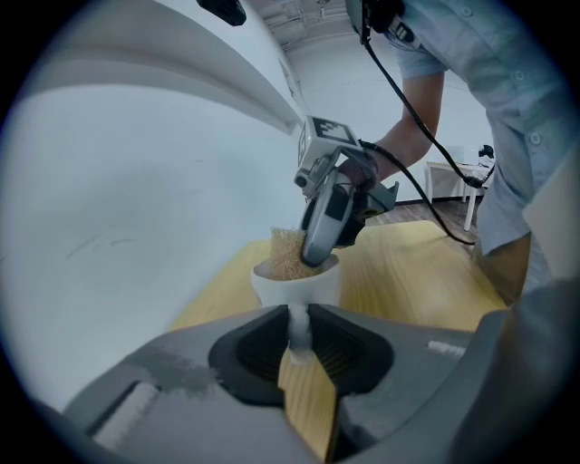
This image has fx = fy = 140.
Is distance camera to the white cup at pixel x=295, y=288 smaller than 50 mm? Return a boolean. False
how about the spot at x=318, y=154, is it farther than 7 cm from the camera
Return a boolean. True
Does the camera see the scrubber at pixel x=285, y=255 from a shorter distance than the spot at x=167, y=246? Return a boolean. True
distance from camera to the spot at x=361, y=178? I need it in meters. Around 0.146 m.
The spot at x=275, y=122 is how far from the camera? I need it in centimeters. Around 92.1 cm.
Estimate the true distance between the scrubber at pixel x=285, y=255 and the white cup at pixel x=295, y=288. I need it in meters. Around 0.032 m.
